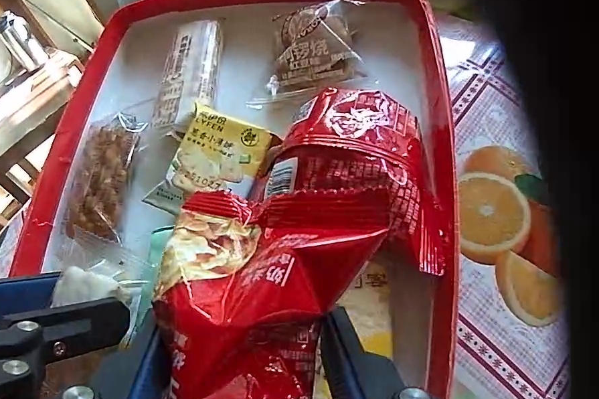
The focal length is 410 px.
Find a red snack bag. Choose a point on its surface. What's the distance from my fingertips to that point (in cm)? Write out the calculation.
Where the fingertips would meet: pixel (247, 331), depth ≈ 12.9 cm
Red snack bag: pixel (249, 278), depth ≈ 10.0 cm
Forward = object depth - fingertip depth = 10.0 - 12.9 = -2.9 cm
Right of the fingertips ≈ 0.0 cm
Down from the fingertips ≈ -2.2 cm
Total distance = sqrt(forward^2 + right^2 + down^2) = sqrt((-2.9)^2 + 0.0^2 + (-2.2)^2) = 3.6 cm
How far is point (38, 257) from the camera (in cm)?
20.6
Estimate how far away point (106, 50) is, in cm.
25.0
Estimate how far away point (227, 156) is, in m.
0.186
